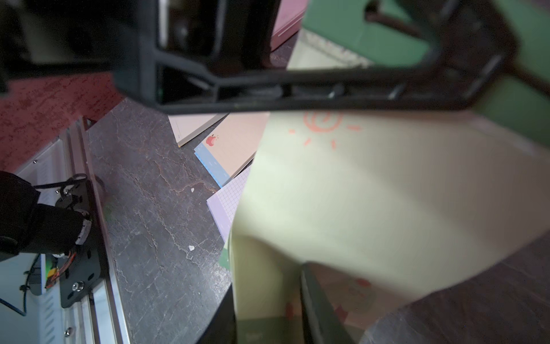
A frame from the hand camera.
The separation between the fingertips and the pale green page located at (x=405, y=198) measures 7 centimetres.
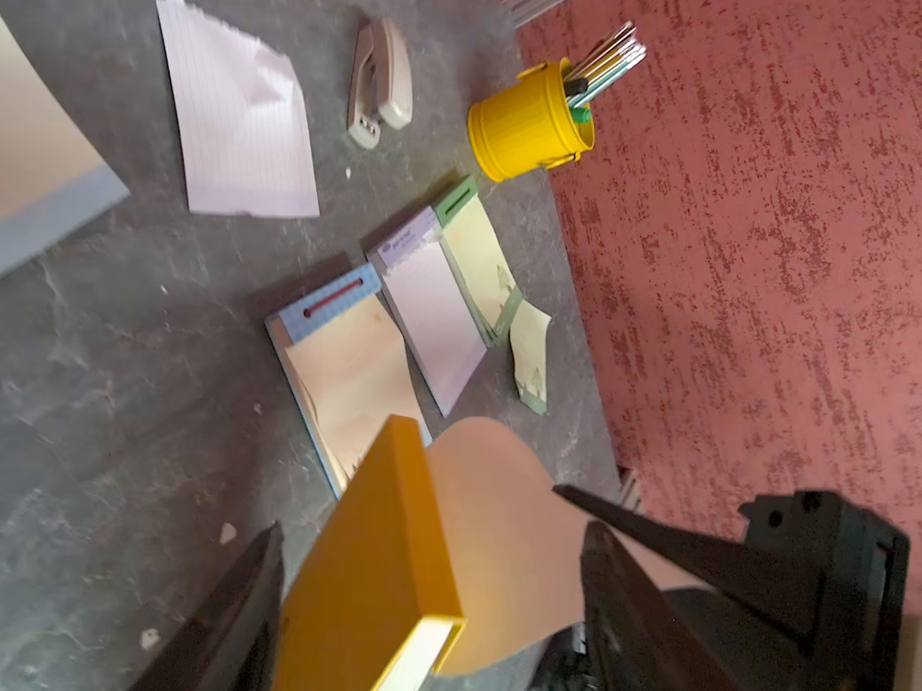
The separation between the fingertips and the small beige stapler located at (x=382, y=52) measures 37 centimetres.
